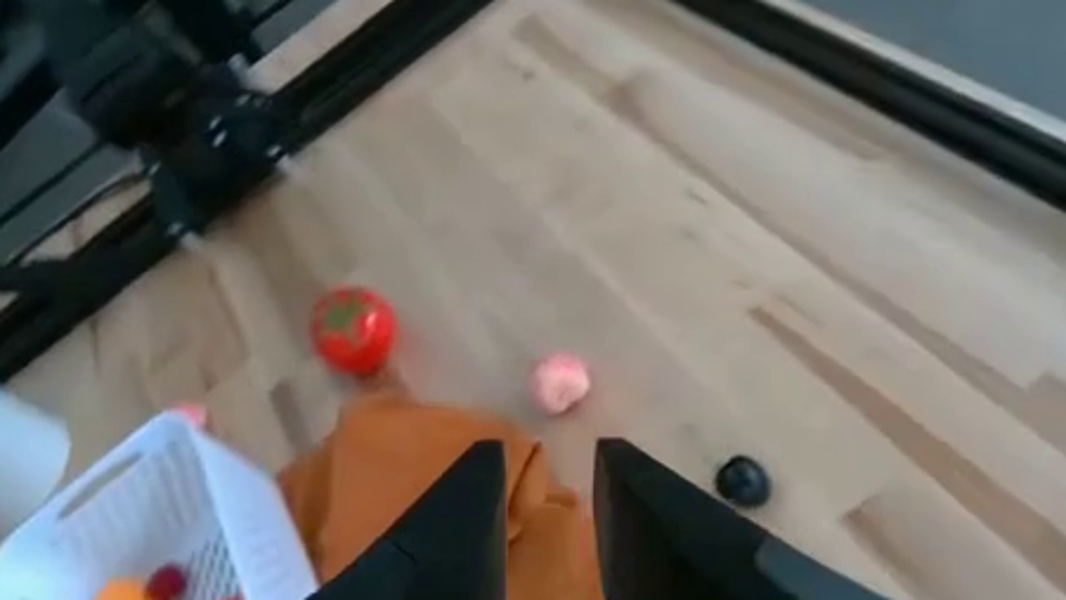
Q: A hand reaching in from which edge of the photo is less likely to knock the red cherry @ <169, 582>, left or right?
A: right
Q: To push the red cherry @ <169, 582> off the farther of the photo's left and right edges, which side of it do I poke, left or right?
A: left
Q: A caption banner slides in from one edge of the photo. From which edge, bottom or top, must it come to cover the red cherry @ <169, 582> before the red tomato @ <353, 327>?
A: bottom
